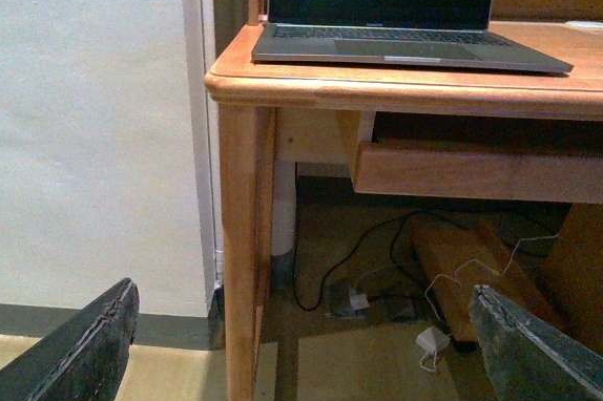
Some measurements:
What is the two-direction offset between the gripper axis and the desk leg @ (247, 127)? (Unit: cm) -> left 2.6, then down 6.1
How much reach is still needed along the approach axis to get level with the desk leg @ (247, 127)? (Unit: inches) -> 11.9
